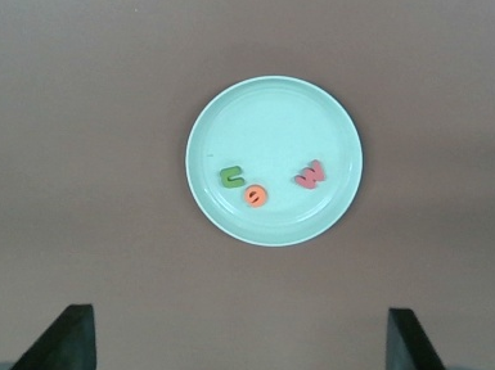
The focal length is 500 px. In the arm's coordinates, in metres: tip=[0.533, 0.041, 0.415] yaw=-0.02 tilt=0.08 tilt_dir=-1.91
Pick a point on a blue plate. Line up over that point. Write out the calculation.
Blue plate: pixel (268, 126)
Spot straight below the gripper: (274, 122)
Error right in the picture ≈ -0.007 m
Error up in the picture ≈ -0.005 m
Picture right, in the arm's axes = (cos(yaw), sin(yaw)) = (cos(-0.02), sin(-0.02)) = (1.000, -0.020)
Picture up, in the arm's axes = (-sin(yaw), cos(yaw)) = (0.020, 1.000)
Move = error right * picture right + error up * picture up = -0.007 * (1.000, -0.020) + (-0.005) * (0.020, 1.000) = (-0.007, -0.005) m
New position = tip + move = (0.533, 0.041) + (-0.007, -0.005) = (0.526, 0.036) m
Length of the move = sqrt((-0.007)^2 + (-0.005)^2) = 0.009 m
Lined up before moving (within 0.02 m)? 0.009 < 0.02, so yes
